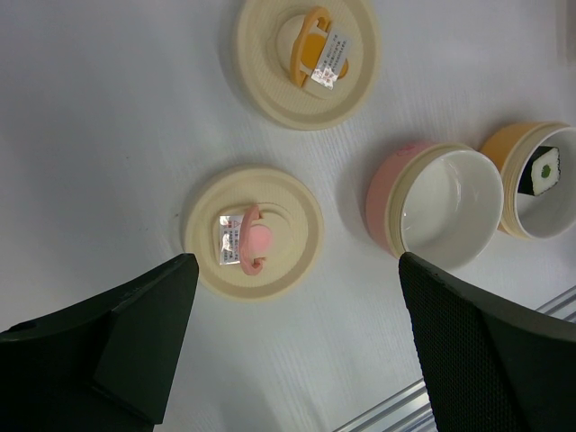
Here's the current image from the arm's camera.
dist the pink-handled lid @ <255, 236> to the spot at <50, 310> (centimeters)? Tell me briefly. Answer: I get 16.2 cm.
Locate the orange-handled lid and estimate the distance from the camera (centimeters). Answer: <306, 58>, 25.6 cm
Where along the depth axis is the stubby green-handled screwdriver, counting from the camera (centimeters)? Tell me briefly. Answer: I can't see the stubby green-handled screwdriver here.
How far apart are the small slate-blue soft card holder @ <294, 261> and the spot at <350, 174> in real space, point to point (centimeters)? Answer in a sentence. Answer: I'd need a view that shows the small slate-blue soft card holder, and this one doesn't.
